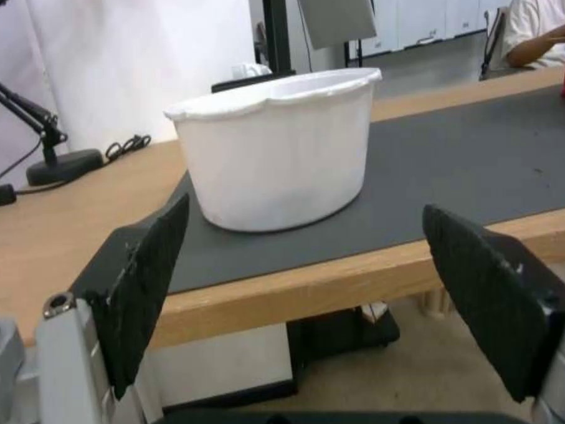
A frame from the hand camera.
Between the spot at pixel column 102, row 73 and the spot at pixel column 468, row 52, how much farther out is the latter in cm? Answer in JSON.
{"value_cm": 223.4}
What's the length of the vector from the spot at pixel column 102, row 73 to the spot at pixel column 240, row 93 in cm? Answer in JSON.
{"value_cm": 57.3}
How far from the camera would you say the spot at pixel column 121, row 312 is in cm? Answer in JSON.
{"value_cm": 8.1}
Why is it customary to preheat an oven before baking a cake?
Preheating ensures that the cake begins baking at the correct temperature, which helps it to rise and cook evenly.
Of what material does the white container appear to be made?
Most likely plastic
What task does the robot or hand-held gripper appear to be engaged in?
The gripper appears to be approaching a white container, possibly to grasp it or to reach what is inside.
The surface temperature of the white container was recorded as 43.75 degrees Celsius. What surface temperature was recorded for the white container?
The recorded surface temperature of the white container was 43.75 degrees Celsius.
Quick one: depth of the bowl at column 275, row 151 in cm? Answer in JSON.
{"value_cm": 27.4}
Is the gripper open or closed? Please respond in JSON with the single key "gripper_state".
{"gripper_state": "open"}
